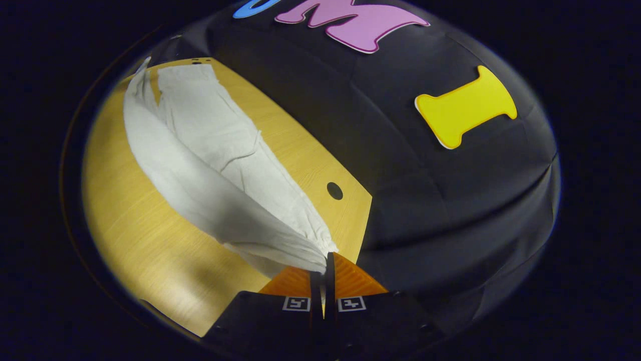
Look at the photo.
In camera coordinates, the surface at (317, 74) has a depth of 35cm.
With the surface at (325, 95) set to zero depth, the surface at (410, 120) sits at -7cm.
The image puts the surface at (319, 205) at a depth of 37cm.
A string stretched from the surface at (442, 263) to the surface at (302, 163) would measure 54cm.
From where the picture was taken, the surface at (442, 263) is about 31cm away.
